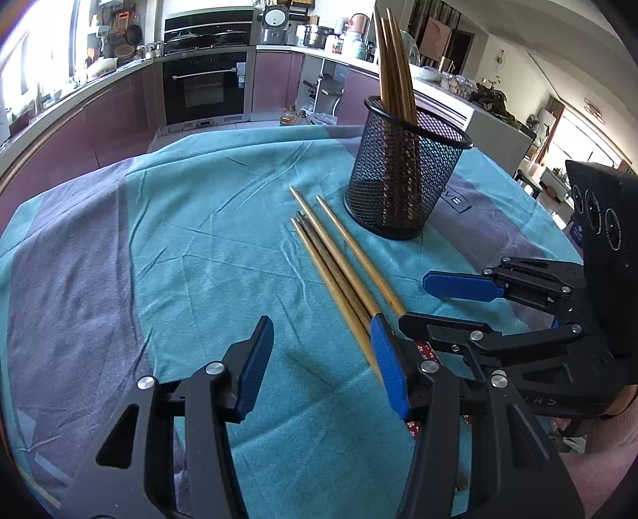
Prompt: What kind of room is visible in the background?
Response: A kitchen

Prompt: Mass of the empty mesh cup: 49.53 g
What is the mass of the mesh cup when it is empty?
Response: 49.53 g

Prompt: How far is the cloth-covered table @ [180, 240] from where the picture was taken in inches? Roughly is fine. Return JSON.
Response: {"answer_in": 6}

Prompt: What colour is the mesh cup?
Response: Black

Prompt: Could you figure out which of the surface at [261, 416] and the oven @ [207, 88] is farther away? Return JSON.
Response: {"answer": "oven @ [207, 88]"}

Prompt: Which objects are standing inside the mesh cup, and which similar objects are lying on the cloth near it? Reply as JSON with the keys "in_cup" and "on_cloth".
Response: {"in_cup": "chopsticks", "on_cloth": "chopsticks"}

